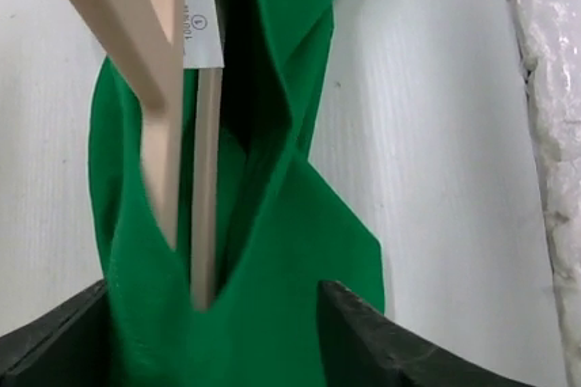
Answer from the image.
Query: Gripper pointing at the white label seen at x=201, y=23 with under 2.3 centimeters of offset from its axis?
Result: No
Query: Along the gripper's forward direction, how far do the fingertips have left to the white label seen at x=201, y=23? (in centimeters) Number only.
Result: 7.1
